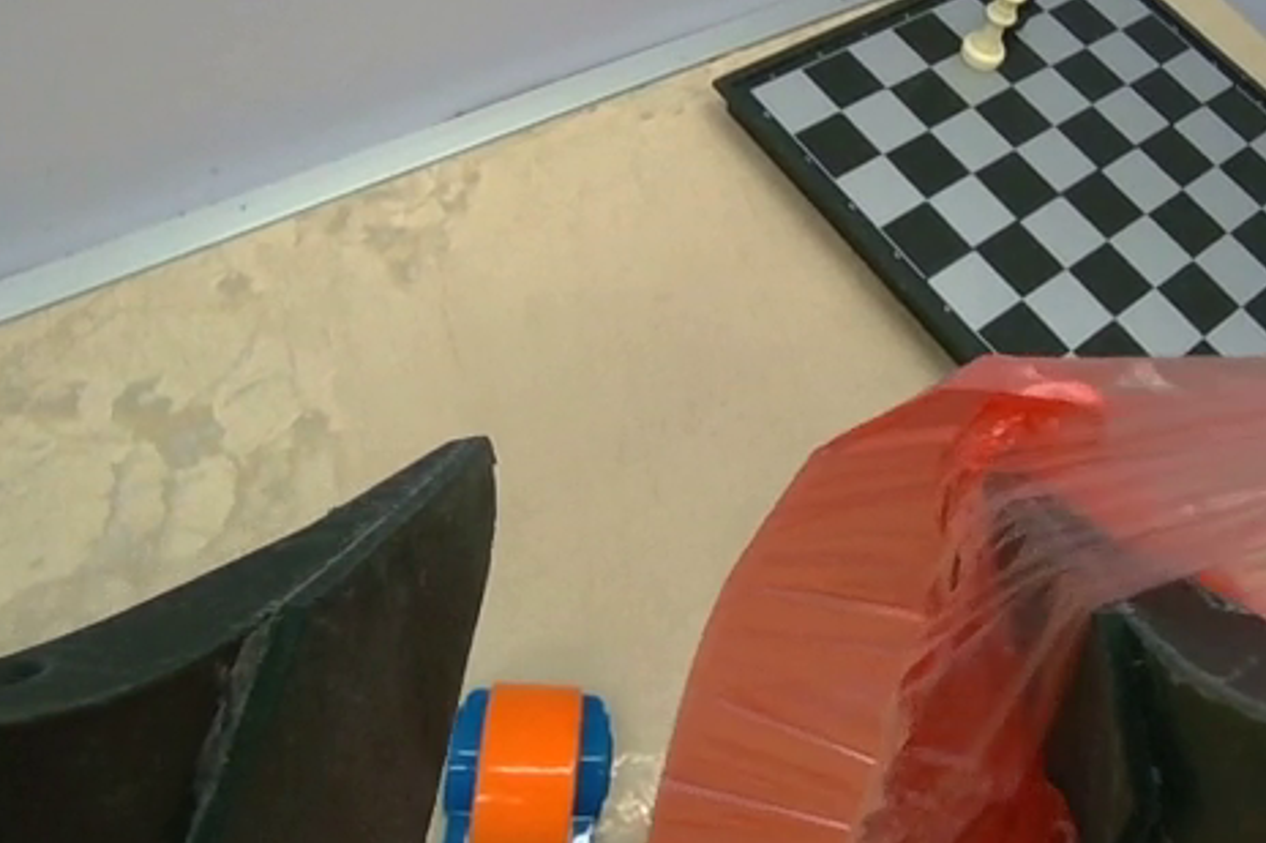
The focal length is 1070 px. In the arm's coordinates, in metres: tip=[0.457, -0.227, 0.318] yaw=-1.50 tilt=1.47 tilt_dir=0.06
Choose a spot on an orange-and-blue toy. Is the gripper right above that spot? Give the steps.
Orange-and-blue toy: at (530, 748)
Where the gripper would land: (604, 831)
Offset right in the picture: about -0.029 m
Offset up in the picture: about 0.015 m
Picture right, in the arm's axes = (cos(yaw), sin(yaw)) = (cos(-1.50), sin(-1.50)) = (0.071, -0.997)
Picture up, in the arm's axes = (-sin(yaw), cos(yaw)) = (0.997, 0.071)
Move = offset right * picture right + offset up * picture up = -0.029 * (0.071, -0.997) + 0.015 * (0.997, 0.071) = (0.013, 0.030) m
Target = tip + move = (0.457, -0.227) + (0.013, 0.030) = (0.470, -0.197) m
Distance to move = sqrt(0.013^2 + 0.030^2) = 0.033 m
Lined up (within 0.02 m)? 0.033 >= 0.02, so no
